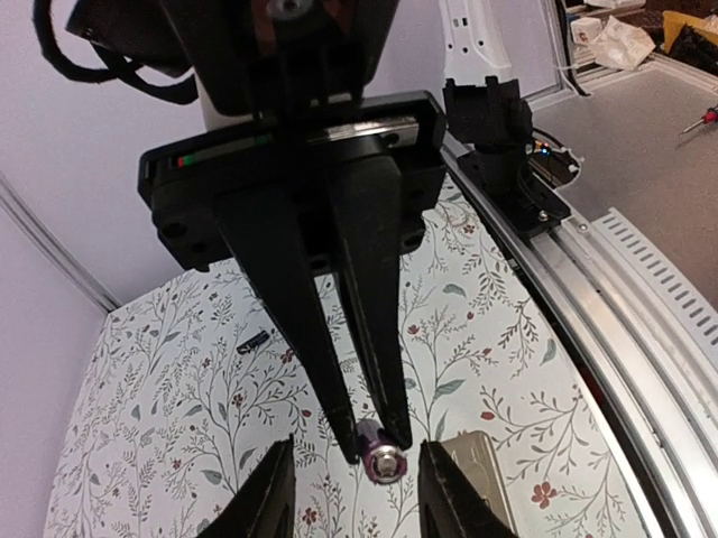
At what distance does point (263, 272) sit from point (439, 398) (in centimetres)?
25.5

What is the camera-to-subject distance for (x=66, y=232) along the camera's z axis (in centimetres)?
60.9

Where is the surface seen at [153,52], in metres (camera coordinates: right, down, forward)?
(-0.079, -0.083, 0.119)

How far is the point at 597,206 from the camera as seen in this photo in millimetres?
367

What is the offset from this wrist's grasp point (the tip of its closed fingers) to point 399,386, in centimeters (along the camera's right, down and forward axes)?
(1.1, -1.9, 0.3)

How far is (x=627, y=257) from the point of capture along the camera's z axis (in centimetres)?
30.9

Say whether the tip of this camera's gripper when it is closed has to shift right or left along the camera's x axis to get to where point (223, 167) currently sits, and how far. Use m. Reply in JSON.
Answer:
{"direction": "left", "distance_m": 0.037}

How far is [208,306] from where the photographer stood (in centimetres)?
53.9

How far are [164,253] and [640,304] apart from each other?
744 millimetres

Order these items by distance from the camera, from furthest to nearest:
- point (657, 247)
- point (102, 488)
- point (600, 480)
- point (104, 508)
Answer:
point (102, 488), point (104, 508), point (657, 247), point (600, 480)

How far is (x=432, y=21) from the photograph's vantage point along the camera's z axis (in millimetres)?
504

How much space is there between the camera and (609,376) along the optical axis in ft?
0.815

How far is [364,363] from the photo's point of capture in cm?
10.1

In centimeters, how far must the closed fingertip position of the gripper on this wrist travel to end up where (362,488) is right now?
21.9

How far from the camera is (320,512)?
0.878 ft

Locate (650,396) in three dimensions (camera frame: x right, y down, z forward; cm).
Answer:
(22.5, 10.1, 22.0)

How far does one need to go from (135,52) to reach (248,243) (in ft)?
0.328

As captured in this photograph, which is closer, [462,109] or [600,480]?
[600,480]

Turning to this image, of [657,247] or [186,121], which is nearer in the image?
[657,247]

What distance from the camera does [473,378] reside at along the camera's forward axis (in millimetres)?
303

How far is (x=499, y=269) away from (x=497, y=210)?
0.088 meters

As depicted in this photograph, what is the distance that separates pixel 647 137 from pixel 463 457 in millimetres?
485

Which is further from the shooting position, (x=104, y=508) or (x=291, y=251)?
(x=104, y=508)

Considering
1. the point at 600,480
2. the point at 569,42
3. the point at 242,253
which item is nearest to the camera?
the point at 242,253

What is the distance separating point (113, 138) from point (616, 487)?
29.85 inches

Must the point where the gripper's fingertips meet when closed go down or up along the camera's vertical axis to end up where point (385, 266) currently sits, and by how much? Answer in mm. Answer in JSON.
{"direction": "up", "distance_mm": 51}

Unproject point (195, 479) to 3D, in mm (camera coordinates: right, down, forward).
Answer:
(-166, 224, 331)
